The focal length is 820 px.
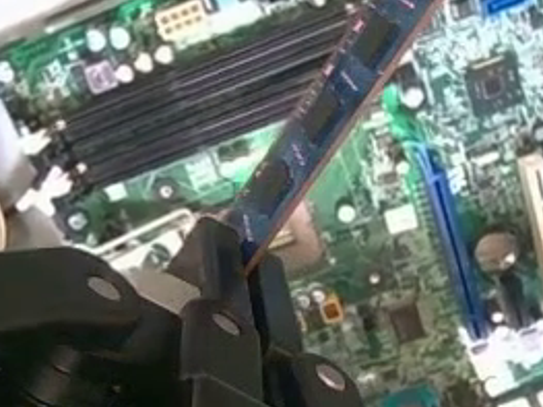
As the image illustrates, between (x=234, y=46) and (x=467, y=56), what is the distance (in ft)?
0.32

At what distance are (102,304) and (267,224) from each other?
56 mm

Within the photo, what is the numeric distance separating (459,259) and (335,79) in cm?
23.3

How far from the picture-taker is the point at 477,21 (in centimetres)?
34.9

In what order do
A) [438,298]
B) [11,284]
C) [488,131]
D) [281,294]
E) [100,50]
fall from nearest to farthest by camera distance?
[11,284]
[281,294]
[100,50]
[488,131]
[438,298]

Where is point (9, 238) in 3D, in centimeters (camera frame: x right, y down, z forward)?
(-12.4, 1.7, 37.9)

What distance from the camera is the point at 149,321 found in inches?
4.57

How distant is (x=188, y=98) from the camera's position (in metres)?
0.35

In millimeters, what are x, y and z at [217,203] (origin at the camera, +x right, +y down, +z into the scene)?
(-25, 1, 370)

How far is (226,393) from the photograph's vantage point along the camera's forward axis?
97 mm

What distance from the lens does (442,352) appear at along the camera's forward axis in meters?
0.40

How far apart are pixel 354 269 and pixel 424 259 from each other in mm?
33

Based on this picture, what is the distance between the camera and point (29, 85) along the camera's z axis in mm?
345

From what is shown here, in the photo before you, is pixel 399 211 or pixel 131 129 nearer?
pixel 131 129

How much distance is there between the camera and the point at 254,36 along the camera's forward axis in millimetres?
342

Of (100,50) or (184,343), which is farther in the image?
(100,50)

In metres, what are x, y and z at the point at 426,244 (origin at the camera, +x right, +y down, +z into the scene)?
(0.071, 0.020, 0.384)

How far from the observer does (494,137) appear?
1.204ft

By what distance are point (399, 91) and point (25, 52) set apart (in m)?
0.15

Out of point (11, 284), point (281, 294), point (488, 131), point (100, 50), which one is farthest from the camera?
point (488, 131)

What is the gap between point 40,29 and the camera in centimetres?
34.6

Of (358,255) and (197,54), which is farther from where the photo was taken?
(358,255)

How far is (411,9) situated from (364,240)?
9.15 inches
